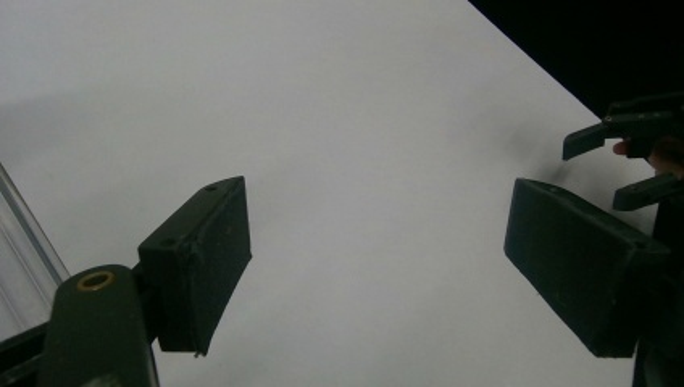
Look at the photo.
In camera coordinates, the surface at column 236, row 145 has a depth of 0.232 m.
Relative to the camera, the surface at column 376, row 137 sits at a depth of 0.290 m.
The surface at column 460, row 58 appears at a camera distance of 0.418 m.
